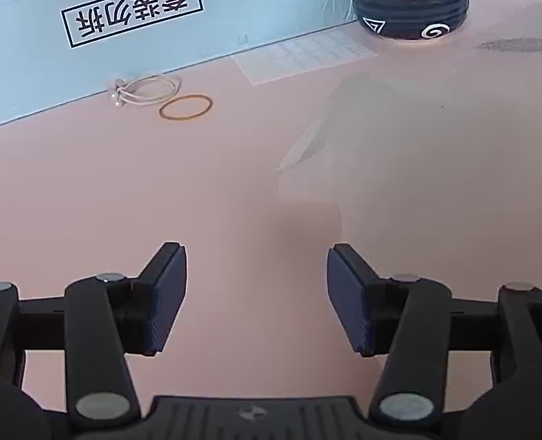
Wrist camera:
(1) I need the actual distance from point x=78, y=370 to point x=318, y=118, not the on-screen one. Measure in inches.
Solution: 12.2 in
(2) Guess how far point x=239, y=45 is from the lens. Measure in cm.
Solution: 49.0 cm
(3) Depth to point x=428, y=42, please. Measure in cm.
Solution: 44.6 cm
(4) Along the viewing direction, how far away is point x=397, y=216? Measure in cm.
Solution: 26.3 cm
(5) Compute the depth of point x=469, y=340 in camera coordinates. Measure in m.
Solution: 0.096 m
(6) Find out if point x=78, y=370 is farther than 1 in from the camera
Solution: yes
